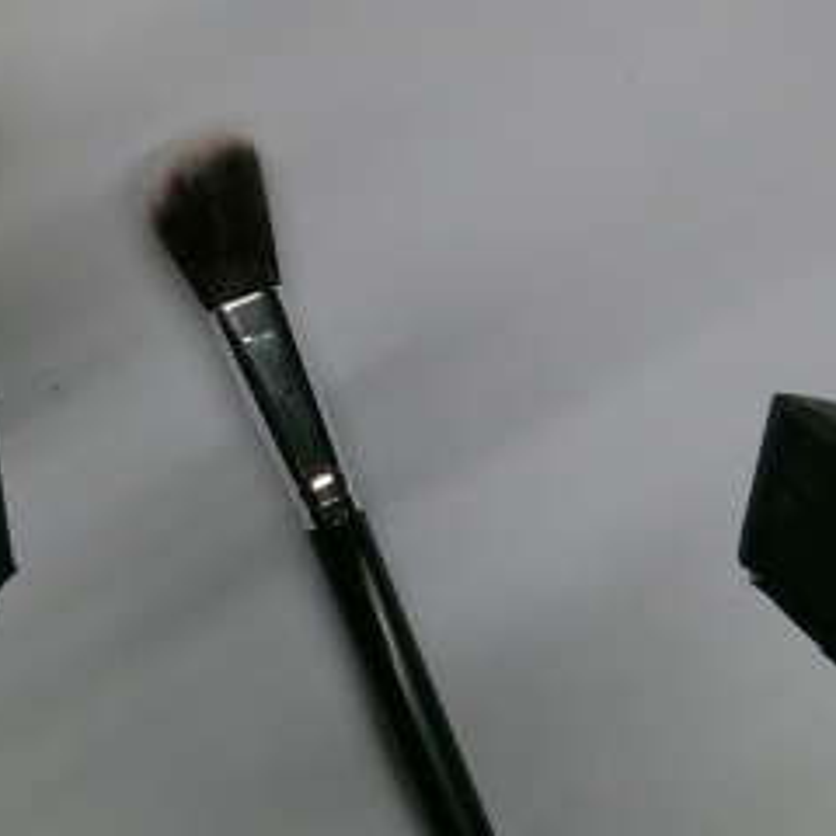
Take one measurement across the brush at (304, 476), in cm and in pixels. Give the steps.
Physical size ≈ 13.3 cm
Edges: (189, 143), (411, 785)
Apparent size = sqrt((411 - 189)^2 + (785 - 143)^2) = 679 px
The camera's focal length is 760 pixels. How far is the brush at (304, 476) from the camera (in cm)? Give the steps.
Depth = focal length * physical size / apparent size = 760 * 13.3 / 679 = 14.9 cm
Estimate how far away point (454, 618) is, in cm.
15.1
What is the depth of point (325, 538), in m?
0.147
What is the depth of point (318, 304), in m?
0.151
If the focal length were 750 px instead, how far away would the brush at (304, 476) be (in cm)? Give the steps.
Depth = focal length * physical size / apparent size = 750 * 13.3 / 679 = 14.7 cm
